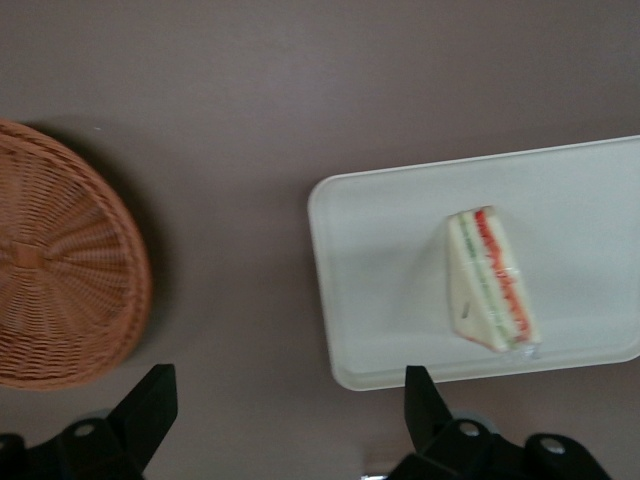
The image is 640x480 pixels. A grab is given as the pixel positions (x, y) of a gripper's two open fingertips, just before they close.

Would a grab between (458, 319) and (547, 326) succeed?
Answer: Yes

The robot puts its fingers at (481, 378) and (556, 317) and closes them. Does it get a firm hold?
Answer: No

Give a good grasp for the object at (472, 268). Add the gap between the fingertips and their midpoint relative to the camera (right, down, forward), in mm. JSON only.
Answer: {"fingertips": [[462, 348], [542, 287]], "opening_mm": 87, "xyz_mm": [158, 65, 341]}

